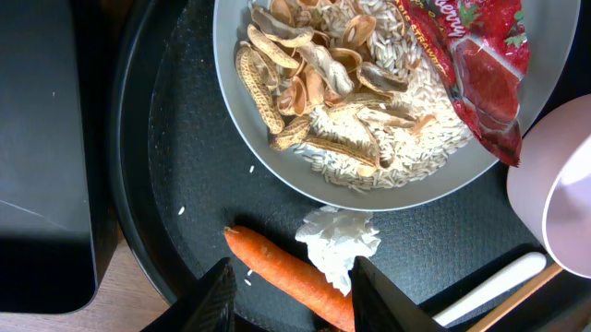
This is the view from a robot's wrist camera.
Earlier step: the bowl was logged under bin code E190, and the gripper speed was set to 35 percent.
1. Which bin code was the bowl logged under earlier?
Bin code E190
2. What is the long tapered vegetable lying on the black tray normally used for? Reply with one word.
Eating
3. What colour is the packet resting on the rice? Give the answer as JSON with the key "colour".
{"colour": "red"}
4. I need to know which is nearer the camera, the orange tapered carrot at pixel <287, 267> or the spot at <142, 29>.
The spot at <142, 29> is closest.
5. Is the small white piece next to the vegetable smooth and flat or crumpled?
It is crumpled.
